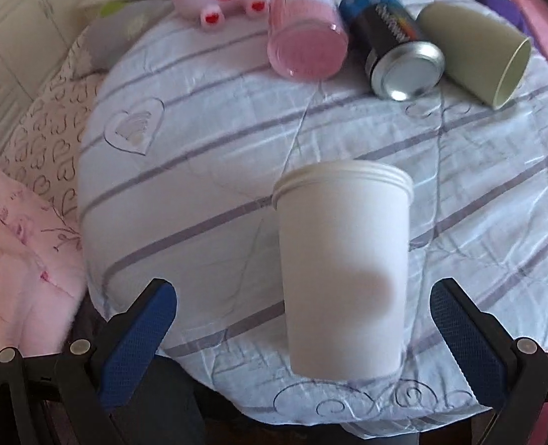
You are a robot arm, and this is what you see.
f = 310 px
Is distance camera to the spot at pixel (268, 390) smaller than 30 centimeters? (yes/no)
Yes.
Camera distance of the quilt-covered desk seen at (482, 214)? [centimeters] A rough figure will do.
17 centimeters.
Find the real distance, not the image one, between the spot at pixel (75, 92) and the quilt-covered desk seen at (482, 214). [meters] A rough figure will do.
1.33 meters.
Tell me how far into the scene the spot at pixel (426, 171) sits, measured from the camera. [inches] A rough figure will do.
8 inches.
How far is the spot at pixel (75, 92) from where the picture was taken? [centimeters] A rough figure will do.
96 centimeters.
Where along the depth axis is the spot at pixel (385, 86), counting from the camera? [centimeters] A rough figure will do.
21 centimeters.
